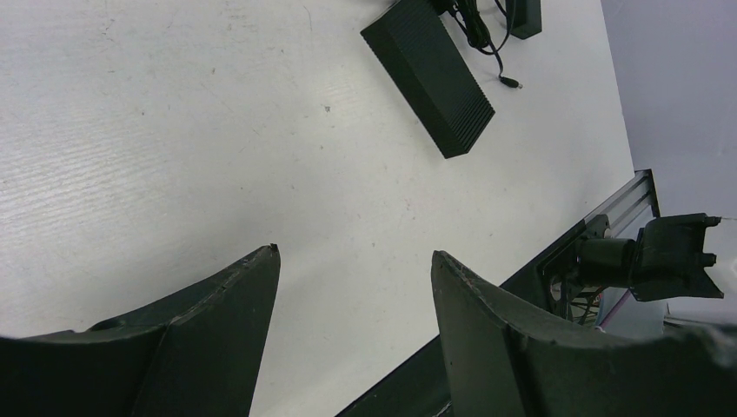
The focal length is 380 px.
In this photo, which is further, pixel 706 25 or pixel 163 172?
pixel 706 25

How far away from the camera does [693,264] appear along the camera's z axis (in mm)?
371

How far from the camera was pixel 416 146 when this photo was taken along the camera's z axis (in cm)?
34.4

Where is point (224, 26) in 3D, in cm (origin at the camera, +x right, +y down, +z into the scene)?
(-9.4, -12.4, 24.8)

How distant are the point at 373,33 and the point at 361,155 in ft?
0.327

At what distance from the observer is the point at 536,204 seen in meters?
0.457

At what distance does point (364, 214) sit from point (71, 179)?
7.52 inches

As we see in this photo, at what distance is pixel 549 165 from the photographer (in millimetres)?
479

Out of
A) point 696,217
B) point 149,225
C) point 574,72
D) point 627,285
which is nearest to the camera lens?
point 149,225

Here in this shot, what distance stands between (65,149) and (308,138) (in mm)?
145

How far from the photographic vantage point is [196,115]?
0.235 meters

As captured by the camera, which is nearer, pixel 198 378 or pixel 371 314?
pixel 198 378

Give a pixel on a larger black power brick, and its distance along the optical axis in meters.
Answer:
[430, 73], 0.322 meters

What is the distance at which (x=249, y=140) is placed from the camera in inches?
10.02

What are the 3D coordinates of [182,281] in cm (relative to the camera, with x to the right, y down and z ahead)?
(-11.1, 4.1, 22.6)

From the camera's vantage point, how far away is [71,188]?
197mm

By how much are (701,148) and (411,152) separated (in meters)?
0.570

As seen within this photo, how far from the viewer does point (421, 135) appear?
34.8 centimetres
